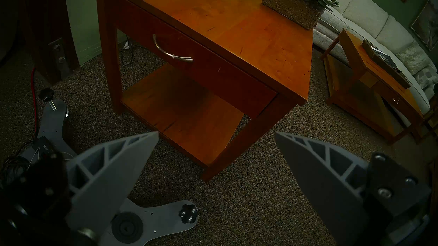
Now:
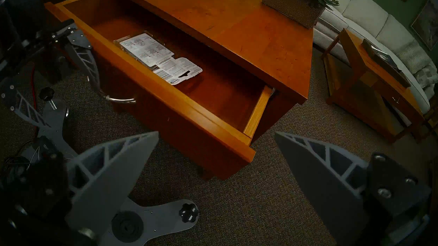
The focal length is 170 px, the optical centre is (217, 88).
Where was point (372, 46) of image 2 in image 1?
[372, 47]
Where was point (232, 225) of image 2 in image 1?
[231, 226]
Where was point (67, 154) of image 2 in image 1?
[67, 154]
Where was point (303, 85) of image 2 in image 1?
[303, 86]
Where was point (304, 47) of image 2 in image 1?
[304, 48]
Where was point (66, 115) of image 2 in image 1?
[66, 116]
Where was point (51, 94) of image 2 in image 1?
[51, 94]
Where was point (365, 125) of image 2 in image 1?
[365, 126]
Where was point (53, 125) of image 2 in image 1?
[53, 126]
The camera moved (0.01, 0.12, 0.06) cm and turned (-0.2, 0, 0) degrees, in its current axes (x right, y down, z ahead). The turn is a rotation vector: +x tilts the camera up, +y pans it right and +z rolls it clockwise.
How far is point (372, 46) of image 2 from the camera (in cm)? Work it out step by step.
Same point in image 1: (372, 47)
Lens distortion: too large to triangulate
Depth by eye: about 145.7 cm
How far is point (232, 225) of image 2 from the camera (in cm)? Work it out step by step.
Same point in image 1: (231, 226)
Lens distortion: too large to triangulate
Depth by eye: about 62.1 cm
